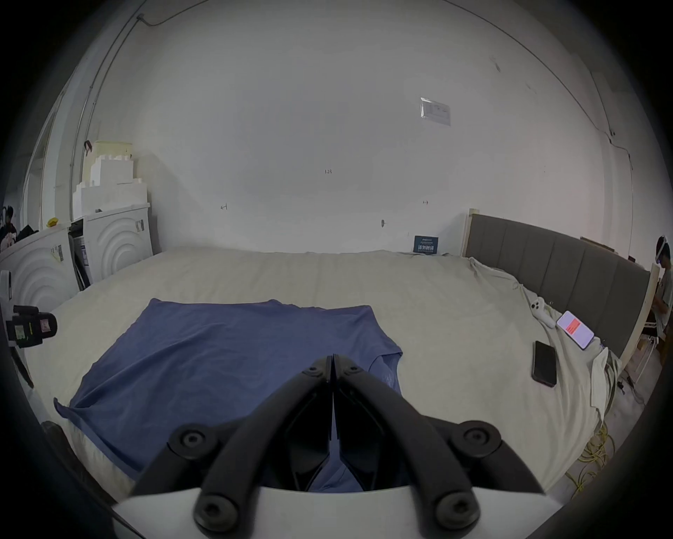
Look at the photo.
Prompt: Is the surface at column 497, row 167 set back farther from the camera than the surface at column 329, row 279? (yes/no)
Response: Yes

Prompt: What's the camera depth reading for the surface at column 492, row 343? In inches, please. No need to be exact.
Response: 15 inches

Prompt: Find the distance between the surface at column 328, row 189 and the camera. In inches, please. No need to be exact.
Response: 42 inches

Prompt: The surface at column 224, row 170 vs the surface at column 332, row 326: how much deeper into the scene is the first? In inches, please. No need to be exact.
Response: 22 inches

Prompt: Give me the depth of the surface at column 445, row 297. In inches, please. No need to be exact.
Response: 24 inches

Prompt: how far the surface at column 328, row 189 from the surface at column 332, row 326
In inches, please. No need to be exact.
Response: 34 inches

